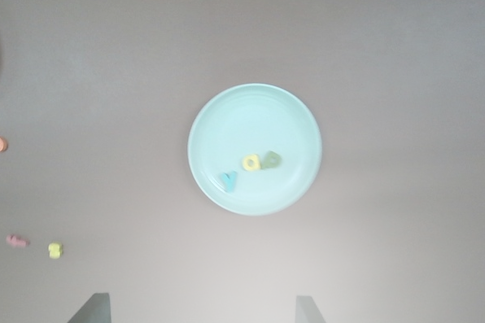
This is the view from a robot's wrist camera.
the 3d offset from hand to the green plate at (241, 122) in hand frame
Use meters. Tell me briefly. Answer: Approximately 0.036 metres right, 0.122 metres up and 0.334 metres forward.
